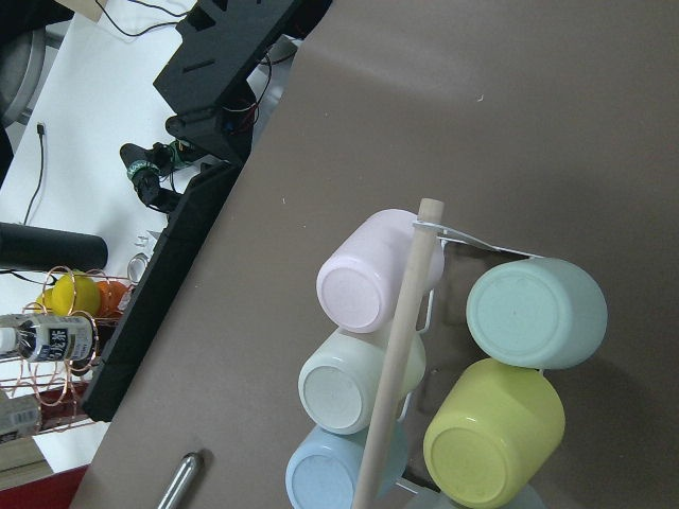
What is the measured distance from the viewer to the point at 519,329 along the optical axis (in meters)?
0.27

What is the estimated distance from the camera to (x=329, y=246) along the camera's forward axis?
52.3 centimetres

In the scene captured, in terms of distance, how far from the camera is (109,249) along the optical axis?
86.8 cm

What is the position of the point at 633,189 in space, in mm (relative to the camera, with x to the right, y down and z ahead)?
(231, -54, 388)

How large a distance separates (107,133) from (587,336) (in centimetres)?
88.3

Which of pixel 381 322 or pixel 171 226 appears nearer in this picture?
pixel 381 322

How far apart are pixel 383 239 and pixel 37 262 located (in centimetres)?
66.9

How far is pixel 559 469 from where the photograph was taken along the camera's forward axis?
396mm

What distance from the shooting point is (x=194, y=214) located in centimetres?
58.9

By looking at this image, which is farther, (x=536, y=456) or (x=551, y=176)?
(x=551, y=176)

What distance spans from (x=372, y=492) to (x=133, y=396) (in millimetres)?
468

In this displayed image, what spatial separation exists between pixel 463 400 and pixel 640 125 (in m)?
0.27

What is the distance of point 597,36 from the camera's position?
1.347 feet

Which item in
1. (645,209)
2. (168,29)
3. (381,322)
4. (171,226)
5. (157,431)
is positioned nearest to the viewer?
(381,322)

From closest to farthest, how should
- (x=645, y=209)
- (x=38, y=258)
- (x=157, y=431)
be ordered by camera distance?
(x=645, y=209)
(x=157, y=431)
(x=38, y=258)

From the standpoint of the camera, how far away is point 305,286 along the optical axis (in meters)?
0.53

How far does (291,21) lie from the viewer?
57.0 cm

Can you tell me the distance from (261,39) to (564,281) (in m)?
0.44

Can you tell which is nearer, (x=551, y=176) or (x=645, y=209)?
(x=645, y=209)

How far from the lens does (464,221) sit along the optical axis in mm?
453

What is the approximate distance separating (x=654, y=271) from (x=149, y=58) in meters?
0.84

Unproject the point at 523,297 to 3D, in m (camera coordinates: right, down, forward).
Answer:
(0.100, 0.022, 0.269)

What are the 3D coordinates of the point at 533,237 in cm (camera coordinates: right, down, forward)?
(16.5, -1.8, 42.2)
